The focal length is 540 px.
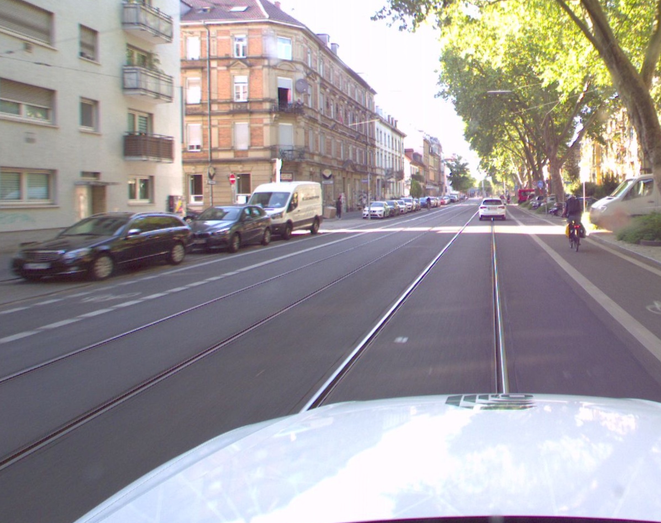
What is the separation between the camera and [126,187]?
25.2 m

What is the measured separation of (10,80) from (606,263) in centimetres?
1907

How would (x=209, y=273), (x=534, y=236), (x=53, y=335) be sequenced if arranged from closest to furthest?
(x=53, y=335)
(x=209, y=273)
(x=534, y=236)

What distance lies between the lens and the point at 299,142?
144ft

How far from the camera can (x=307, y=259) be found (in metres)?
14.9

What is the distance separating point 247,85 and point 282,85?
8.34 ft

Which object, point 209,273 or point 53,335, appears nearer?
point 53,335

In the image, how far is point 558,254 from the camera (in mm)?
13308

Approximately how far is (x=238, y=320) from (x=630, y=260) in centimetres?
941

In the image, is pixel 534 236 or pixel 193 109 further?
pixel 193 109

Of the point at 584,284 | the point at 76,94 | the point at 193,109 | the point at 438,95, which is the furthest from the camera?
the point at 193,109

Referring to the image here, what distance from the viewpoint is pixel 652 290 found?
8005 millimetres

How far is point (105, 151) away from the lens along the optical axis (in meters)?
24.0

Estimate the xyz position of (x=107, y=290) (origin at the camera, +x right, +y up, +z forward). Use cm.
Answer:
(-412, -46, 1240)

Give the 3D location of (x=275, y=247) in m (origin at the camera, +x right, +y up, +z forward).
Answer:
(-1.71, 0.58, 20.74)

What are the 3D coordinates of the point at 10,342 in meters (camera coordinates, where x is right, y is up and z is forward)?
(-3.63, -0.88, 7.98)

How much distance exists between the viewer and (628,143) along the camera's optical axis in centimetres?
5648

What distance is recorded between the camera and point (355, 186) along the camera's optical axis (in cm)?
6151

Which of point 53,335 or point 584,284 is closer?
point 53,335

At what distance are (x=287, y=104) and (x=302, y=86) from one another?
488cm

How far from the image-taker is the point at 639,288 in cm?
823

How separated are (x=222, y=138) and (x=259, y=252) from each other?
27.3m

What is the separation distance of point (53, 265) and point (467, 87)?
38.5 meters
